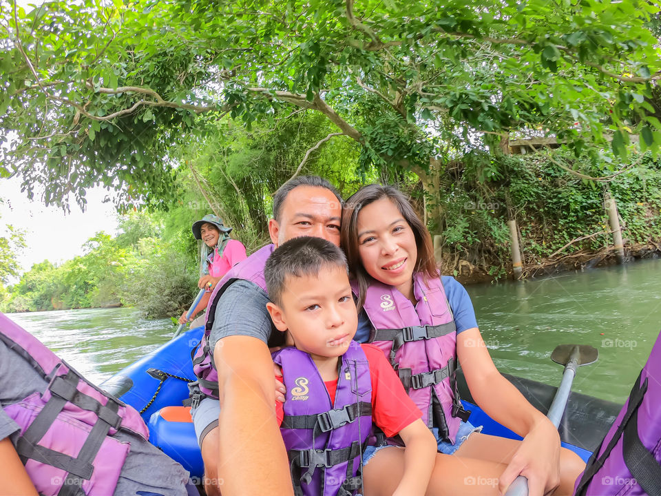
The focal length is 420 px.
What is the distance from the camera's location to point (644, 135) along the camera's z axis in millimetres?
2631

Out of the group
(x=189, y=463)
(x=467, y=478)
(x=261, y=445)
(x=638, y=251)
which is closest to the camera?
(x=261, y=445)

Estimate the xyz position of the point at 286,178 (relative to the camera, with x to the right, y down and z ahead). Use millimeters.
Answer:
(-1054, -1642, 9898)

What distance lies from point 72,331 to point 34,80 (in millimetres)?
8926

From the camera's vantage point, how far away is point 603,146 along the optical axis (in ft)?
15.0

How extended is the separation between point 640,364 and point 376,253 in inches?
144

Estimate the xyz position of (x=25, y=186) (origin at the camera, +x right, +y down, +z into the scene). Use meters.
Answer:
(-3.65, -0.74, 5.00)

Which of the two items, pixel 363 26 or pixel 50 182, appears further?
pixel 50 182

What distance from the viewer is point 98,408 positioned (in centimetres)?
100

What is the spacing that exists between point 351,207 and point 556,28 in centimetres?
214

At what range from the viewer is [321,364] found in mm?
1186

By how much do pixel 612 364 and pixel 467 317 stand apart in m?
3.19

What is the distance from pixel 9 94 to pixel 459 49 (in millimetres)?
2881

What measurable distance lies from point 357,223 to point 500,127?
3.43 metres

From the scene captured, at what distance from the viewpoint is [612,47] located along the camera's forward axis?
9.13ft

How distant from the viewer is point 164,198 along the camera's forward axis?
25.1ft

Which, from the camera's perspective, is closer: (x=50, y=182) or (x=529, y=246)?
(x=50, y=182)

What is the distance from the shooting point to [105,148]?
5223 mm

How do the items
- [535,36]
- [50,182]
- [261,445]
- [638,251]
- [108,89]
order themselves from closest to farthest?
[261,445], [535,36], [108,89], [50,182], [638,251]

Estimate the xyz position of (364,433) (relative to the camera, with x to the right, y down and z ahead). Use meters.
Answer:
(0.10, 0.52, 1.18)

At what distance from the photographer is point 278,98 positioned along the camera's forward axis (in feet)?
18.3

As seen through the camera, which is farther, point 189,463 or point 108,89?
point 108,89

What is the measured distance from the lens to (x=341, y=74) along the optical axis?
657 centimetres
